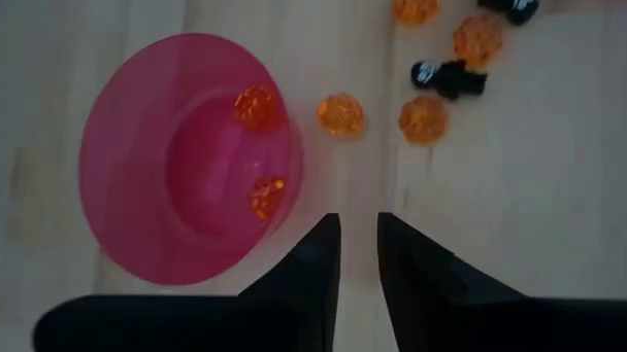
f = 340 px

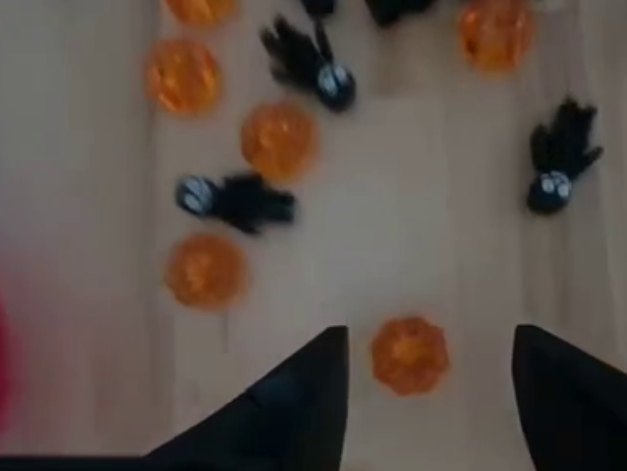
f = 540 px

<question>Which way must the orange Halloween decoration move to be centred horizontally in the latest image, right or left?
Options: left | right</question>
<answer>left</answer>
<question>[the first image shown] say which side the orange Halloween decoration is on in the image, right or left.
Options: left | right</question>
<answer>right</answer>
